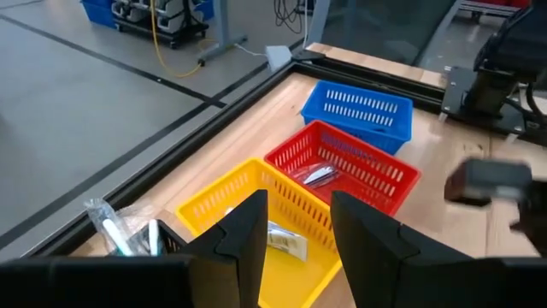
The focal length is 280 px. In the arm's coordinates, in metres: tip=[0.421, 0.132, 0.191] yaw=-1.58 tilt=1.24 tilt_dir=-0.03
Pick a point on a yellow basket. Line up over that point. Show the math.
Yellow basket: pixel (295, 278)
Where the gripper would land: below the picture
Gap right in the picture ≈ 0.017 m
Gap up in the picture ≈ 0.067 m
Picture right, in the arm's axes = (cos(yaw), sin(yaw)) = (cos(-1.58), sin(-1.58)) = (-0.009, -1.000)
Picture up, in the arm's axes = (-sin(yaw), cos(yaw)) = (1.000, -0.009)
Move = gap right · picture right + gap up · picture up = 0.017 · (-0.009, -1.000) + 0.067 · (1.000, -0.009) = (0.067, -0.018) m
New position = tip + move = (0.421, 0.132) + (0.067, -0.018) = (0.488, 0.114) m
Length of the move = √(0.067² + (-0.018)²) = 0.069 m
Lined up before moving (within 0.02 m)? 0.069 ≥ 0.02, so no
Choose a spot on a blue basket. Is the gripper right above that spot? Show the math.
Blue basket: pixel (371, 114)
Where the gripper would land: below the picture
Gap right in the picture ≈ 0.157 m
Gap up in the picture ≈ 0.335 m
Picture right, in the arm's axes = (cos(yaw), sin(yaw)) = (cos(-1.58), sin(-1.58)) = (-0.009, -1.000)
Picture up, in the arm's axes = (-sin(yaw), cos(yaw)) = (1.000, -0.009)
Move = gap right · picture right + gap up · picture up = 0.157 · (-0.009, -1.000) + 0.335 · (1.000, -0.009) = (0.334, -0.160) m
New position = tip + move = (0.421, 0.132) + (0.334, -0.160) = (0.755, -0.028) m
Length of the move = √(0.334² + (-0.160)²) = 0.370 m
Lined up (within 0.02 m)? 0.370 ≥ 0.02, so no
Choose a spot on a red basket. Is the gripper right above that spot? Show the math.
Red basket: pixel (377, 178)
Where the gripper would land: below the picture
Gap right in the picture ≈ 0.127 m
Gap up in the picture ≈ 0.188 m
Picture right, in the arm's axes = (cos(yaw), sin(yaw)) = (cos(-1.58), sin(-1.58)) = (-0.009, -1.000)
Picture up, in the arm's axes = (-sin(yaw), cos(yaw)) = (1.000, -0.009)
Move = gap right · picture right + gap up · picture up = 0.127 · (-0.009, -1.000) + 0.188 · (1.000, -0.009) = (0.187, -0.129) m
New position = tip + move = (0.421, 0.132) + (0.187, -0.129) = (0.608, 0.003) m
Length of the move = √(0.187² + (-0.129)²) = 0.227 m
Lined up (within 0.02 m)? 0.227 ≥ 0.02, so no
